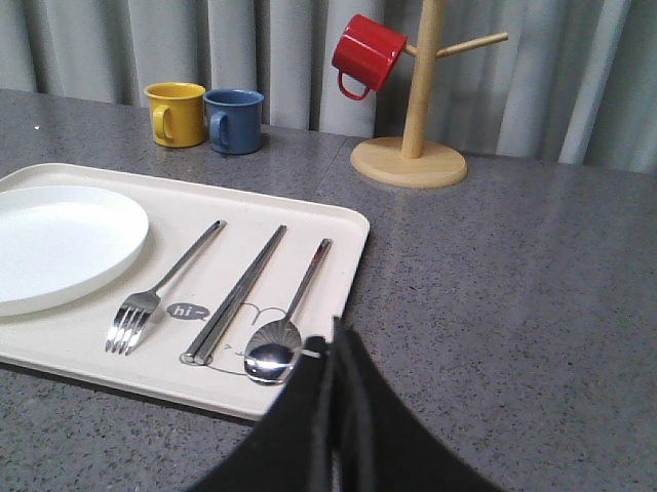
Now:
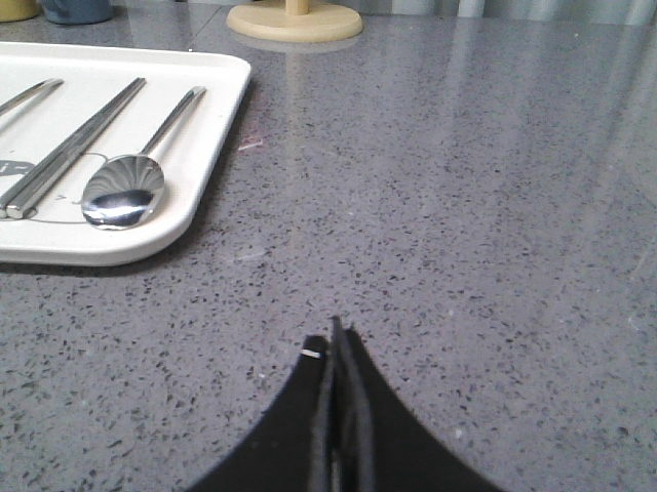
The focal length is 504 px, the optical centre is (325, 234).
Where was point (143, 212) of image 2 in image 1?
[285, 369]
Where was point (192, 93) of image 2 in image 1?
[322, 247]
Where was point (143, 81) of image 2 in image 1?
[284, 228]
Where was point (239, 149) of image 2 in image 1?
[355, 309]
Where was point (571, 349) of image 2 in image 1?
out of view
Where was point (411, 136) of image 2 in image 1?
[497, 312]
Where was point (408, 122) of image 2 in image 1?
[496, 294]
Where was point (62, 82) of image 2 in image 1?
[225, 224]
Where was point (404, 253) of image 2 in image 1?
[479, 442]
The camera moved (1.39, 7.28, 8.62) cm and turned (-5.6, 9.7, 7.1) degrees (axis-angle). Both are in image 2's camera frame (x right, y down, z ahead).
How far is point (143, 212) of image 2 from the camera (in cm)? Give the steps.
Match in image 1: (285, 369)
Lens distortion: small
With the camera's turn undone = (285, 369) rotated by (5.6, -9.7, -7.1) degrees = (213, 329)
Disparity in y = 329 - 212 = 117 px
Pixels from centre = 329 - 234 = 95 px
Depth = (focal length * move down - pixels from centre * move ahead) / disparity = (504 * 7.28 - 95 * 8.62) / 117 = (3669.12 - 818.9) / 117 = 2850.22 / 117 = 24.4 cm
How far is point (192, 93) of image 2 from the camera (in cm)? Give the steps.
Match in image 1: (322, 247)
Lens distortion: small
With the camera's turn undone = (322, 247) rotated by (5.6, -9.7, -7.1) degrees = (234, 203)
Disparity in y = 203 - 93 = 110 px
Pixels from centre = 203 - 234 = -31 px
Depth = (focal length * move down - pixels from centre * move ahead) / disparity = (504 * 7.28 - (-31) * 8.62) / 110 = (3669.12 - (-267.22)) / 110 = 3936.34 / 110 = 35.8 cm
